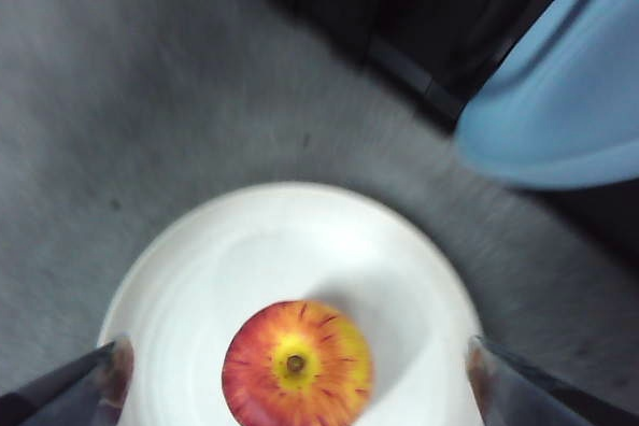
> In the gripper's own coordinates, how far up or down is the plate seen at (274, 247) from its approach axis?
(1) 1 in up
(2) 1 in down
2
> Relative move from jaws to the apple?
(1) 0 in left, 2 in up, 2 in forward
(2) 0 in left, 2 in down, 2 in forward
2
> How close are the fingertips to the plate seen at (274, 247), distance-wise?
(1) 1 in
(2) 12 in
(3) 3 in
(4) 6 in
4
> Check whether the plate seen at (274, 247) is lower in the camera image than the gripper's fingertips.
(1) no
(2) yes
1
